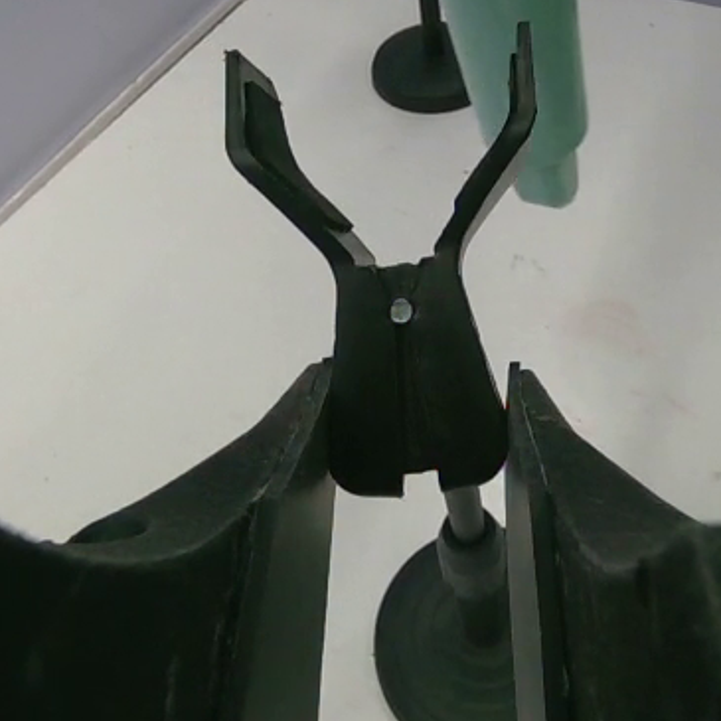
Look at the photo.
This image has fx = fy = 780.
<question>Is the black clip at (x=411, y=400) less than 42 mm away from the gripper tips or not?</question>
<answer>yep</answer>
